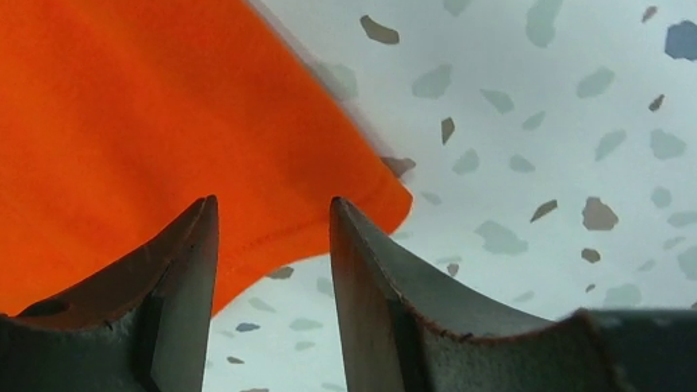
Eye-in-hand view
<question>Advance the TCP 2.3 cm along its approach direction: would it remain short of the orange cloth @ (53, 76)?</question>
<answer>Yes.</answer>
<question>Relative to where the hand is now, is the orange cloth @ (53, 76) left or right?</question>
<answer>Left.</answer>
